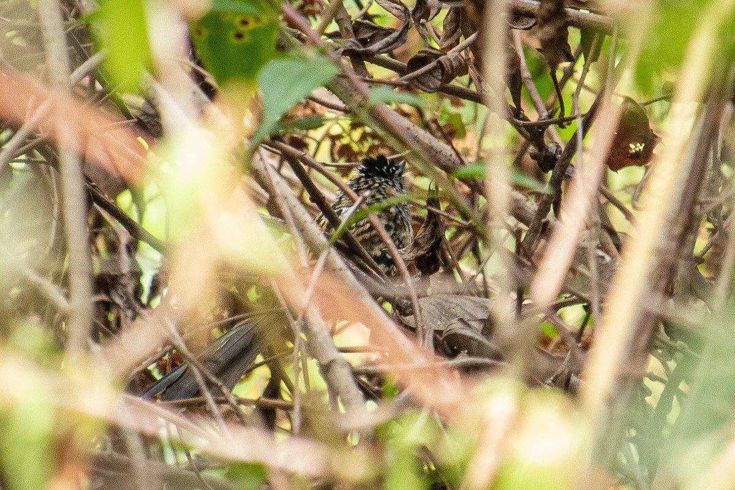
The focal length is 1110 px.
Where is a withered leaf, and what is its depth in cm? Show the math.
Location: (427, 239)
Endpoints: (422, 275), (436, 188)
Size in pixels = √((436 - 422)² + (275 - 188)²) = 88 px
Physical size ≈ 7.7 cm
Distance = focal length · physical size / size in pixels = 1110 · 7.7 / 88 = 97.1 cm
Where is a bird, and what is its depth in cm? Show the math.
Location: (260, 335)
Endpoints: (160, 400), (405, 166)
Size in pixels = √((405 - 160)² + (400 - 166)²) = 339 px
Physical size ≈ 28.1 cm
Distance = focal length · physical size / size in pixels = 1110 · 28.1 / 339 = 92.0 cm
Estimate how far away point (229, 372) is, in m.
0.885
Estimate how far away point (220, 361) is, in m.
0.892
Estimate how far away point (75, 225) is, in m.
0.638
